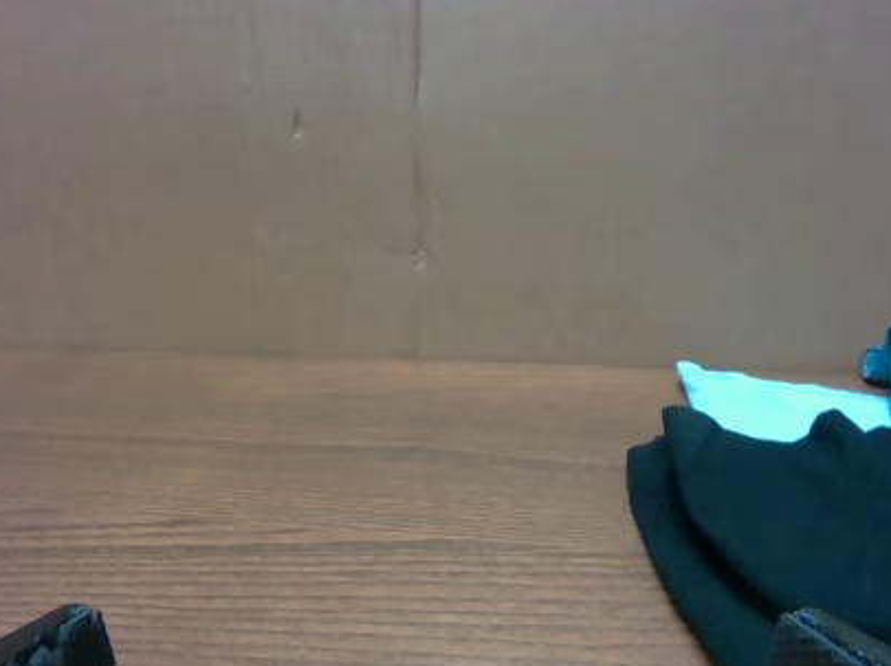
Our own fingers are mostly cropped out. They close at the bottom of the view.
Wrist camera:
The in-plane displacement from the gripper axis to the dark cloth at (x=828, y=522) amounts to 20.2 cm right and 14.7 cm down.
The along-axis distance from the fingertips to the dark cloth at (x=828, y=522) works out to 23.7 cm.
